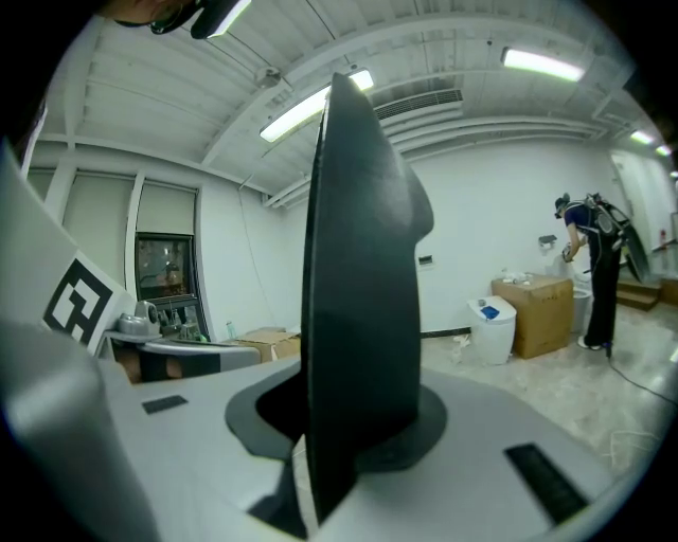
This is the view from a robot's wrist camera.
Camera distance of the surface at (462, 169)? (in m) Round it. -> 1.57 m from the camera.
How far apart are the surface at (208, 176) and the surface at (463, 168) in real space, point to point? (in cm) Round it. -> Straight line: 345 cm.
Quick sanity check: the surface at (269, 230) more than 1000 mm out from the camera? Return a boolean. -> true
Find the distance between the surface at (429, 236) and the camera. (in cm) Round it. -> Estimated at 185 cm.
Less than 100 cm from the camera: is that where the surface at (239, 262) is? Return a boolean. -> false
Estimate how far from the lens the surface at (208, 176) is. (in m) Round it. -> I'd estimate 1.65 m.
